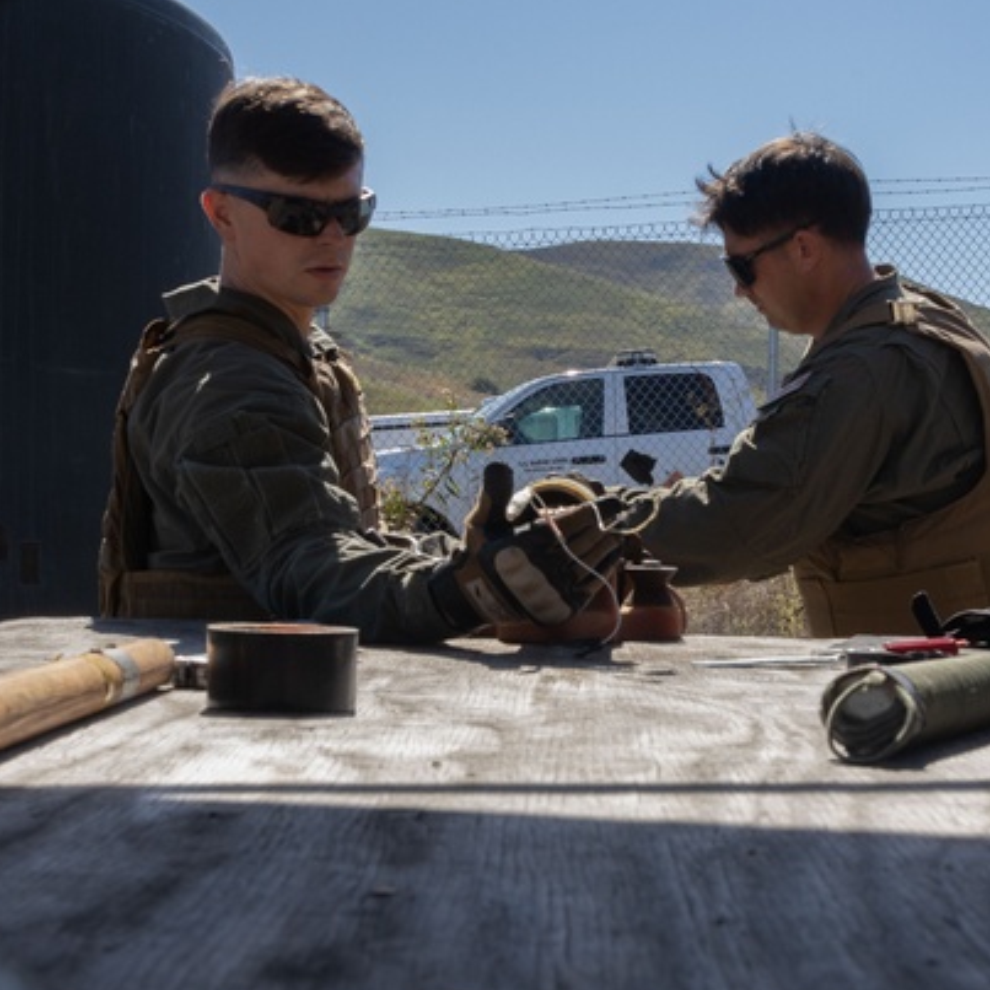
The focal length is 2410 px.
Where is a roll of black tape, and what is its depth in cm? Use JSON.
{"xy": [281, 669], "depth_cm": 168.0}
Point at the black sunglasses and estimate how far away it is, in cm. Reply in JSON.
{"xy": [308, 210], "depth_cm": 248.3}
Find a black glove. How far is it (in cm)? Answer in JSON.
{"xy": [531, 558], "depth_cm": 208.8}
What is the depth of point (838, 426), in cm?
260.5
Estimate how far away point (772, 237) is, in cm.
286.5
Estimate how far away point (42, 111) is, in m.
2.833
